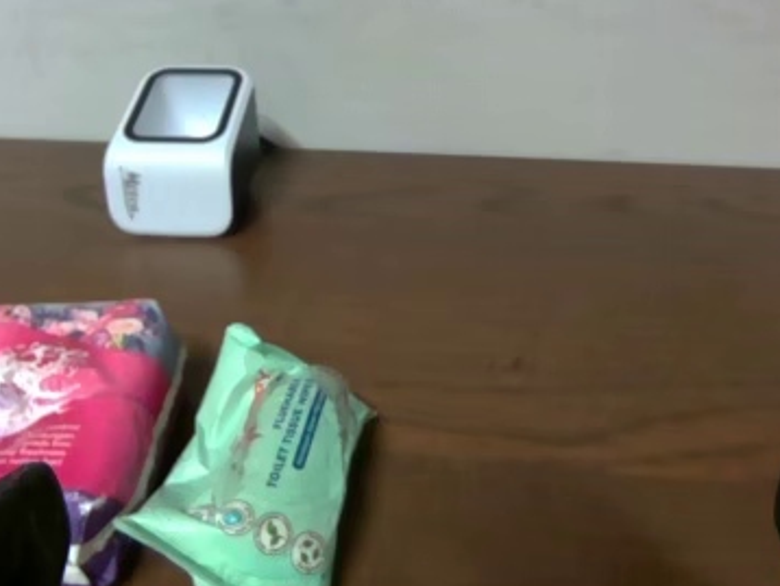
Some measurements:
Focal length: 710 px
In a list sorted by decreasing x-coordinate, would an object exactly at the image centre come after or before the white box-shaped barcode scanner?
a) before
b) after
Answer: a
Towing the white box-shaped barcode scanner and the packet @ (240, 515) away from the lens together, is the white box-shaped barcode scanner the trailing one?
a) no
b) yes
Answer: a
After a quarter turn clockwise of the image, which of the white box-shaped barcode scanner or the packet @ (240, 515) lies closer to the left edge?
a) the white box-shaped barcode scanner
b) the packet
Answer: b
If I tell someone to run a cable straight from the camera to one object, which needs less cable, the white box-shaped barcode scanner or the packet @ (240, 515)?
a) the packet
b) the white box-shaped barcode scanner
Answer: a
